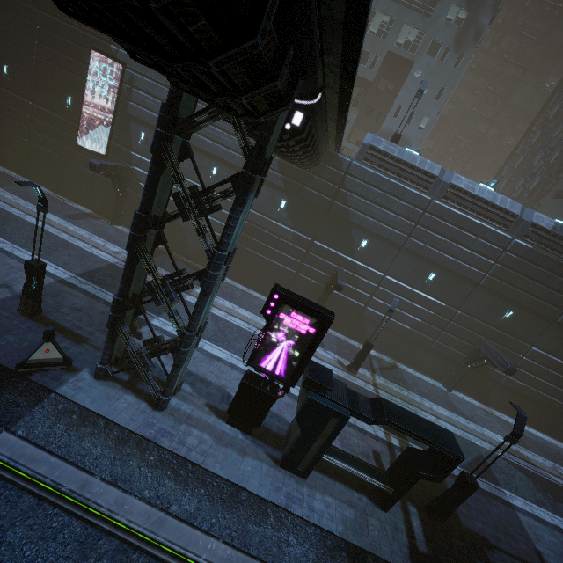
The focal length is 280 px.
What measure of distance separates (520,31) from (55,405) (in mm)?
71217

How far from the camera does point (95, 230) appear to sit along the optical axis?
20.8 m

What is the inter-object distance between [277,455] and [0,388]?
9.90m

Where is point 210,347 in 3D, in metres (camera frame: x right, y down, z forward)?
(-3.72, 3.49, 14.80)

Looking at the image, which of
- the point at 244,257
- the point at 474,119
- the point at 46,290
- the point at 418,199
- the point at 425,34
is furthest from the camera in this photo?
the point at 474,119

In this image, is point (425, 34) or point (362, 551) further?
point (425, 34)

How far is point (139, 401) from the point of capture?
10.5 m

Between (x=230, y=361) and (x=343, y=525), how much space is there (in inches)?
315

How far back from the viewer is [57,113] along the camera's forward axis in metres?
21.9

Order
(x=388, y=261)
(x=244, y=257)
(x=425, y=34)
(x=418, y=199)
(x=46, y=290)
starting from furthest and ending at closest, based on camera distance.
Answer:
1. (x=425, y=34)
2. (x=244, y=257)
3. (x=388, y=261)
4. (x=418, y=199)
5. (x=46, y=290)

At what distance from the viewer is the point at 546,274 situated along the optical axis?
62.8ft

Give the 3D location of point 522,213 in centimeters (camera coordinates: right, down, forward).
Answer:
(1641, -463, 1912)

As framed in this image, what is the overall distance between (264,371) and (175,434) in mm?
3789

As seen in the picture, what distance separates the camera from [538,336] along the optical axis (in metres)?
20.8

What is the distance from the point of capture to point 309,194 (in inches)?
794

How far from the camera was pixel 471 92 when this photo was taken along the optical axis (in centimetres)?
4819

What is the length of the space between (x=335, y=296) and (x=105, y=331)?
15.4m

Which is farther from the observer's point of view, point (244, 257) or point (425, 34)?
point (425, 34)

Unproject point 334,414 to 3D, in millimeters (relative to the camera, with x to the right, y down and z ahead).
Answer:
(1787, 4475, 9453)

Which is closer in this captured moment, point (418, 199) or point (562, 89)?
point (418, 199)

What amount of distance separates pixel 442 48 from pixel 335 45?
105ft

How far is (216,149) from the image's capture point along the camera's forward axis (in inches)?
800

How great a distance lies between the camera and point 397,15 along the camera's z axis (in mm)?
27484
